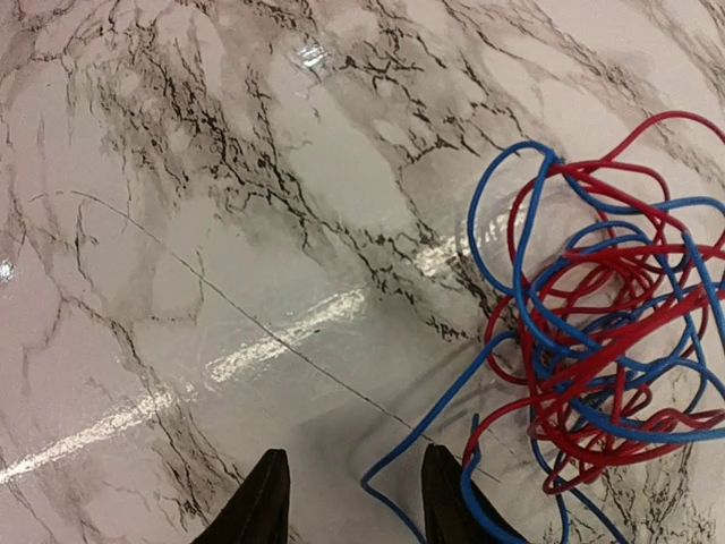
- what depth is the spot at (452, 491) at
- 70 mm.
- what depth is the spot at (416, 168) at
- 113 mm.
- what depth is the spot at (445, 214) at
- 111 mm.
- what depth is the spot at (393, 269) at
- 112 mm.
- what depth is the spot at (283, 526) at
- 85 mm.
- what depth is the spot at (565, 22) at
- 110 mm.
